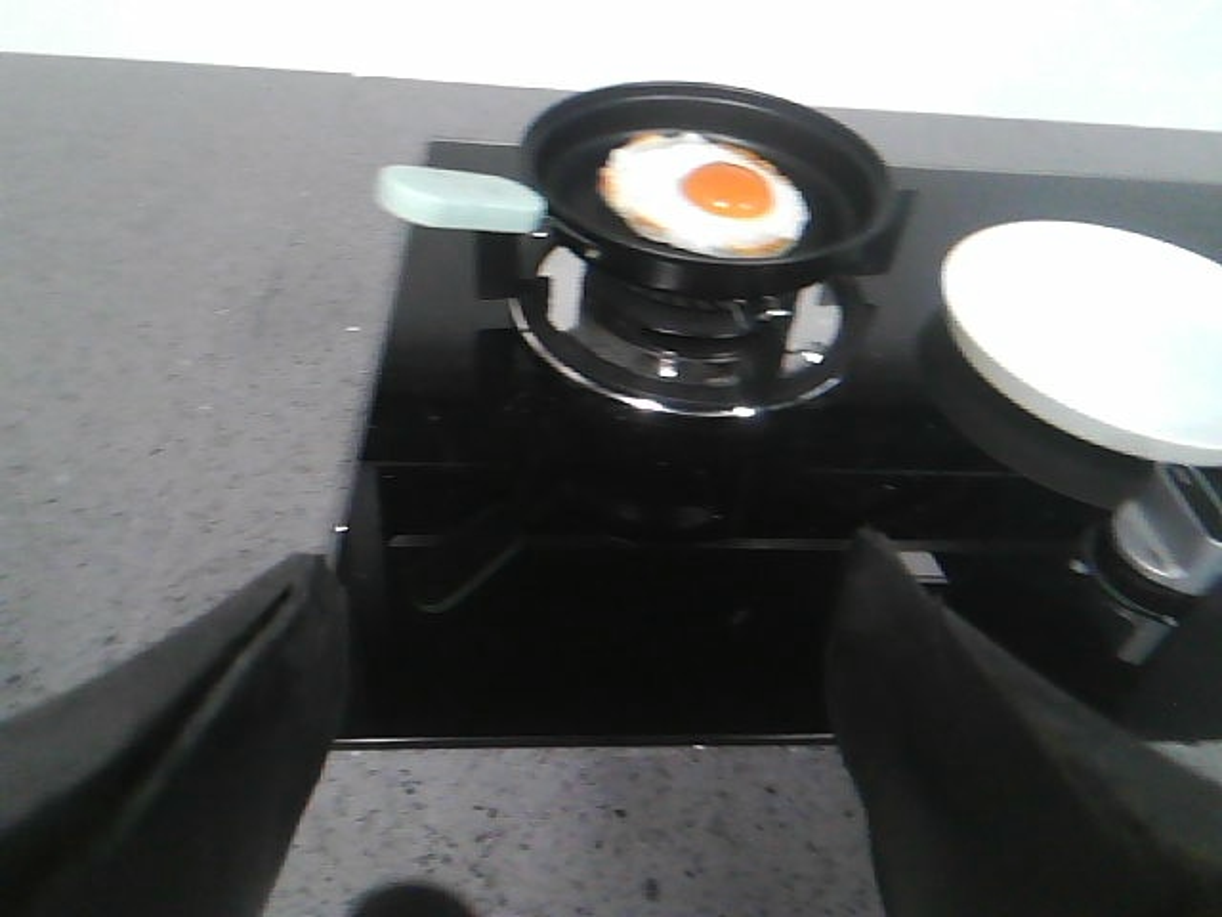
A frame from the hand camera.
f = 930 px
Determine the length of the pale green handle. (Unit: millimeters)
62 mm

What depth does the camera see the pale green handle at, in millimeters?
319 mm

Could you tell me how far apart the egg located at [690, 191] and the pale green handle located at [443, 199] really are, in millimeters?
136 mm

